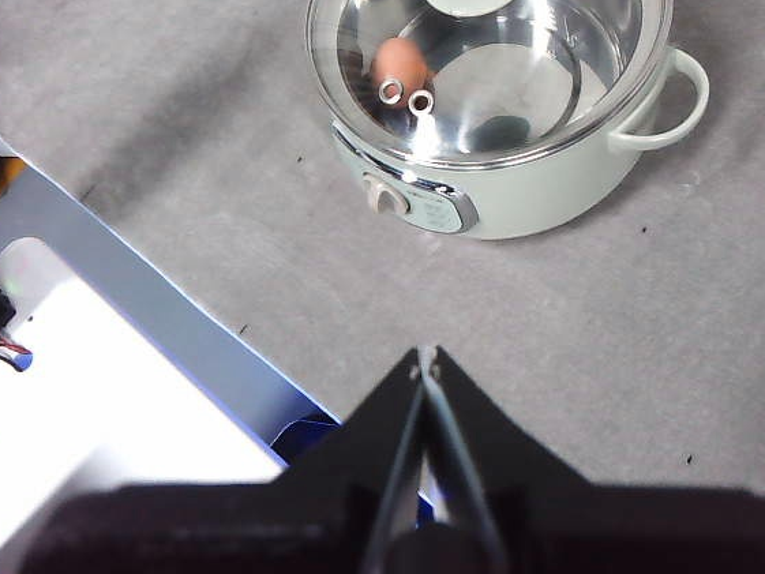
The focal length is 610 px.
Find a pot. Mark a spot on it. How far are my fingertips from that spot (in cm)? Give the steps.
Where the fingertips would meet: at (426, 363), depth: about 13.4 cm
Pot: at (527, 194), depth: about 39.8 cm
Forward = object depth - fingertip depth = 39.8 - 13.4 = 26.4 cm
Right of the fingertips: about 6.5 cm
Down from the fingertips: about -5.9 cm
Total distance = sqrt(forward^2 + right^2 + down^2) = sqrt(26.4^2 + 6.5^2 + (-5.9)^2) = 27.8 cm
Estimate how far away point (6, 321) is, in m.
0.536
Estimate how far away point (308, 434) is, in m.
1.131
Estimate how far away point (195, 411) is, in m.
0.486
